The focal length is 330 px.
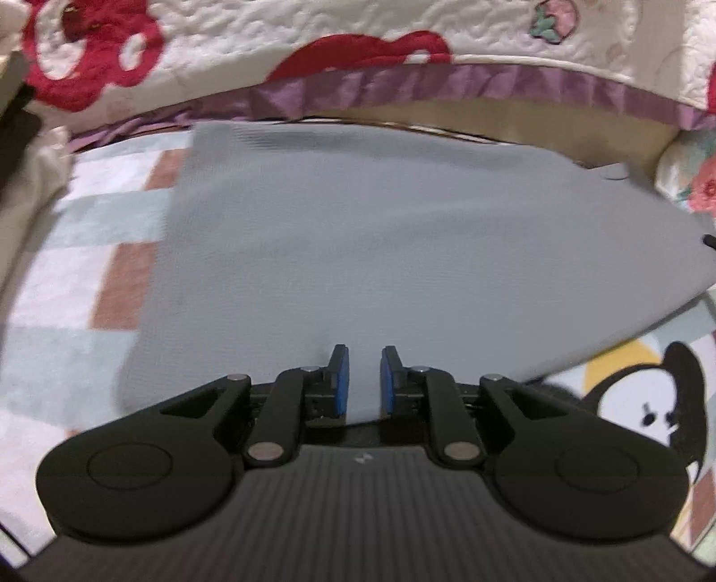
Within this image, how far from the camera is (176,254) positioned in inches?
7.65

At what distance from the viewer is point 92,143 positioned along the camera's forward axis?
268 mm

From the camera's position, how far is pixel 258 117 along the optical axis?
0.321 m

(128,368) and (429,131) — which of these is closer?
(128,368)

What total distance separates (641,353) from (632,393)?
0.044m

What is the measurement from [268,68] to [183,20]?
0.360ft

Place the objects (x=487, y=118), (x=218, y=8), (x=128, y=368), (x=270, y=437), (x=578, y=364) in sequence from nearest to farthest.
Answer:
(x=270, y=437), (x=128, y=368), (x=578, y=364), (x=218, y=8), (x=487, y=118)

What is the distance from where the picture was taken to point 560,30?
0.255 m

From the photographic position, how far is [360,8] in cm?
24.2

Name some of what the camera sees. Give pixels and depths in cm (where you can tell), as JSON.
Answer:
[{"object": "grey garment", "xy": [358, 233]}, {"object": "cartoon penguin", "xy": [645, 403]}, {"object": "sheet", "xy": [67, 278]}, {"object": "purple ruffle", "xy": [447, 85], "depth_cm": 31.7}]

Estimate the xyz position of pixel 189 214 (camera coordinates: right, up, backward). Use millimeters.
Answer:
(-124, 45, -216)

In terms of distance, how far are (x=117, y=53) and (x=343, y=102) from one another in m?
0.263

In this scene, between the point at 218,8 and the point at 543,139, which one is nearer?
the point at 218,8

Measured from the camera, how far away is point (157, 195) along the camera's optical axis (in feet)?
0.763

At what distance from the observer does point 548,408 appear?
7.4 cm

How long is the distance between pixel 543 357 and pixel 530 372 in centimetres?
1.5

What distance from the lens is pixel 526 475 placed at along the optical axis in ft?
0.163

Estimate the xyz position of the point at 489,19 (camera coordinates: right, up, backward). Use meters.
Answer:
(0.133, 0.270, -0.255)
